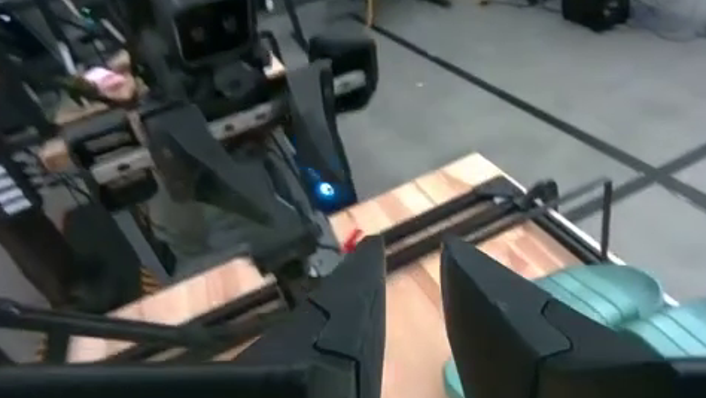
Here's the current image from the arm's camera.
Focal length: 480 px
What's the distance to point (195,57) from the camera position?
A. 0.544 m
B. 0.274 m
B
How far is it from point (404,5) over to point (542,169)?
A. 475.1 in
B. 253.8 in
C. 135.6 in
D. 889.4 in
C
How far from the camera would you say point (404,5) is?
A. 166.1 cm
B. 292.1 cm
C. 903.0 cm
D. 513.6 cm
D
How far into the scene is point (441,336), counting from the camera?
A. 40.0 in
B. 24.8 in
B
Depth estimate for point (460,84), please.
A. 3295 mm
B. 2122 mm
A
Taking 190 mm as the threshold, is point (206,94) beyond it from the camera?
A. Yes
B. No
A
